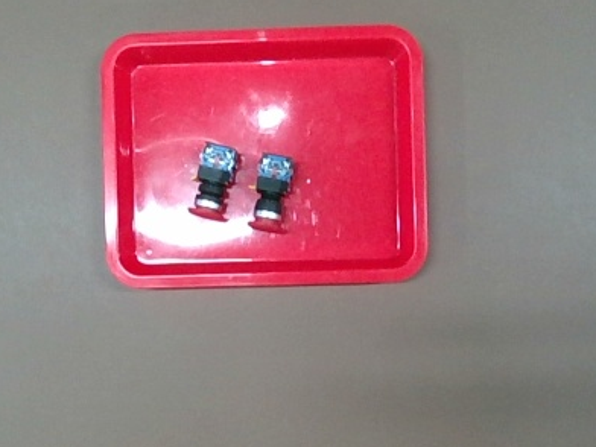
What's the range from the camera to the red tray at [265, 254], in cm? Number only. 63.6
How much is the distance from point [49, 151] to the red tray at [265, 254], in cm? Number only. 26.1
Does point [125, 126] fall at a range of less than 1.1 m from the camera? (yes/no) Yes.
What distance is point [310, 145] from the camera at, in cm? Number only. 64.3
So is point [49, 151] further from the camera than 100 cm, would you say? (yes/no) No.
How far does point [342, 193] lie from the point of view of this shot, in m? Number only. 0.640
